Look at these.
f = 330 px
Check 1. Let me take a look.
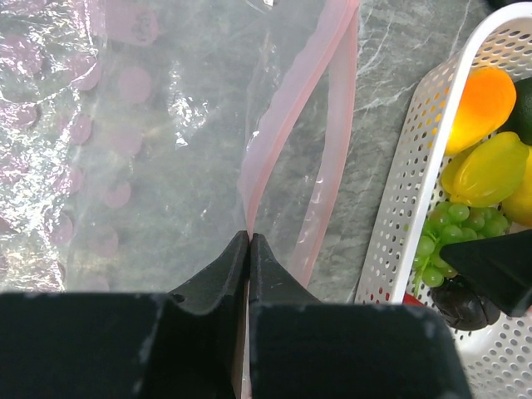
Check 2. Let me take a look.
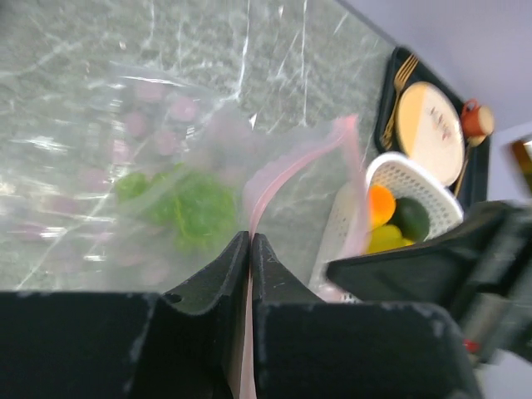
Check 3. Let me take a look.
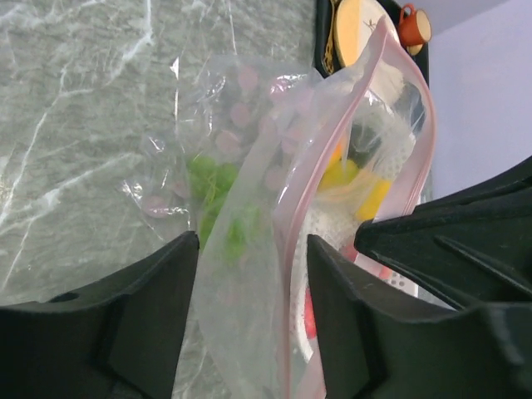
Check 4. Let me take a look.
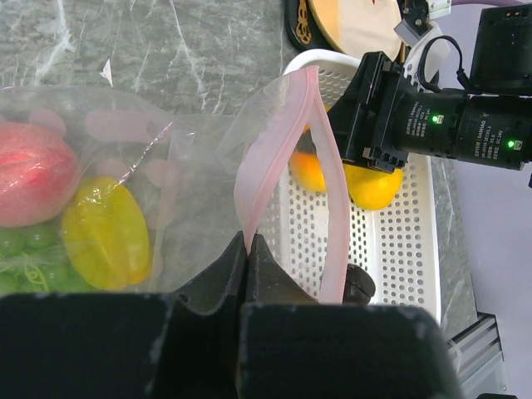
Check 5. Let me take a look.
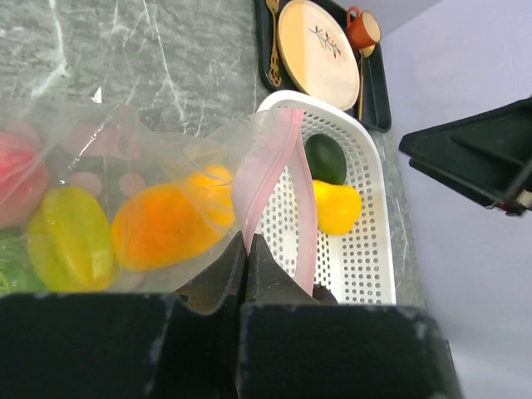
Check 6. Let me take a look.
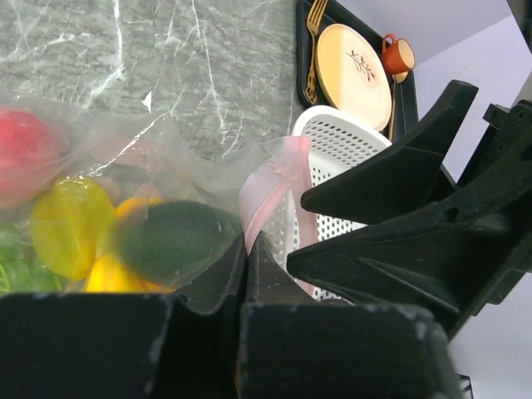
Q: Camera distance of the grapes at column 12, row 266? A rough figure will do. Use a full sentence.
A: Seen from the camera, the grapes at column 12, row 266 lie at a depth of 24 cm.
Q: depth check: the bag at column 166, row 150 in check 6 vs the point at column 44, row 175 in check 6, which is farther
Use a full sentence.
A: Between the bag at column 166, row 150 in check 6 and the point at column 44, row 175 in check 6, the object deeper in the scene is the bag at column 166, row 150 in check 6.
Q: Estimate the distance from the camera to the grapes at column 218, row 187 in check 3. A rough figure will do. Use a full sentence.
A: The estimated depth of the grapes at column 218, row 187 in check 3 from the camera is 38 cm.
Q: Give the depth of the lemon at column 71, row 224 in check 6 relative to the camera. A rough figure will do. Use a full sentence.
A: The estimated depth of the lemon at column 71, row 224 in check 6 from the camera is 24 cm.
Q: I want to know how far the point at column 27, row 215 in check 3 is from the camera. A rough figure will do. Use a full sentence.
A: The camera's distance to the point at column 27, row 215 in check 3 comes out to 27 cm.
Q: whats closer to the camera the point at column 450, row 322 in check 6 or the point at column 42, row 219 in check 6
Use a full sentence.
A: Of the point at column 450, row 322 in check 6 and the point at column 42, row 219 in check 6, nearest the camera position is the point at column 450, row 322 in check 6.
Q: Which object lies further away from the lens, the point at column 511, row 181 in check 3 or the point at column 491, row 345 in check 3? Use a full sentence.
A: For the point at column 511, row 181 in check 3 versus the point at column 491, row 345 in check 3, the deeper object is the point at column 511, row 181 in check 3.
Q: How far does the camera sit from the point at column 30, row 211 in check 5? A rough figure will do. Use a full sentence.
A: From the lens, the point at column 30, row 211 in check 5 is about 24 cm away.
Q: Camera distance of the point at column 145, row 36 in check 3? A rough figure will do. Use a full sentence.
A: The point at column 145, row 36 in check 3 has a depth from the camera of 34 cm.
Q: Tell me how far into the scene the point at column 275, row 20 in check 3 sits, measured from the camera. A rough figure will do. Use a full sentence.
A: In camera coordinates, the point at column 275, row 20 in check 3 has a depth of 46 cm.
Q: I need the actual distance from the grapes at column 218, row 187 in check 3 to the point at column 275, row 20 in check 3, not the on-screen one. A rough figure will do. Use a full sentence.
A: The distance from the grapes at column 218, row 187 in check 3 to the point at column 275, row 20 in check 3 is 27 cm.
